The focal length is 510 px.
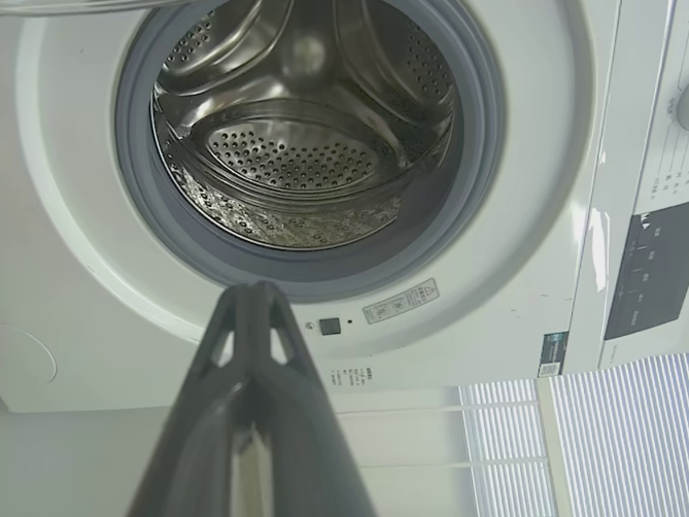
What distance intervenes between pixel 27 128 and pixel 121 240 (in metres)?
0.14

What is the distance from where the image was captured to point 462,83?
1.437 ft

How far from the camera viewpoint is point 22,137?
1.369 ft

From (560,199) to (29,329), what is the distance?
582mm

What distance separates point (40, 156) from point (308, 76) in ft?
1.53

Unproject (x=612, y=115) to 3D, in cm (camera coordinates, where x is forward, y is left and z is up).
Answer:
(45.4, -22.2, 11.9)

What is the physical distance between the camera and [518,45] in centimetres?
42.4

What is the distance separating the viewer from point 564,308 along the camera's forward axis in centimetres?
55.7

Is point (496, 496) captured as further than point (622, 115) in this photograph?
Yes

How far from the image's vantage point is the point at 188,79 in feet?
2.57

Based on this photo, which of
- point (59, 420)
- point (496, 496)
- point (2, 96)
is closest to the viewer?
point (2, 96)

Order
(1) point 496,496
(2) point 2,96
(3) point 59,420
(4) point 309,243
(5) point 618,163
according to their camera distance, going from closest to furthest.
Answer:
(2) point 2,96 < (5) point 618,163 < (4) point 309,243 < (3) point 59,420 < (1) point 496,496

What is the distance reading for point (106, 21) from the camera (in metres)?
0.39

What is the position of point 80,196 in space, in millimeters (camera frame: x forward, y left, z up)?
(470, 260, 62)

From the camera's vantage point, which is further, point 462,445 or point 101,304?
point 462,445

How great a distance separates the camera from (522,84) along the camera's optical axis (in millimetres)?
440

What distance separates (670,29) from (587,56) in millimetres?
66

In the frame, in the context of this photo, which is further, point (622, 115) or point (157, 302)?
point (157, 302)

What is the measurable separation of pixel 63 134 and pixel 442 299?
413 mm

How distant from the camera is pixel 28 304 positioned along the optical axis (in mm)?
525

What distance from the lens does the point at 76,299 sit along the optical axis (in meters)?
0.52

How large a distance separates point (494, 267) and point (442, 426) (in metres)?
1.65

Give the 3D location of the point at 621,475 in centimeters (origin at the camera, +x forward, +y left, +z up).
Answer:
(191.4, -98.0, -77.6)
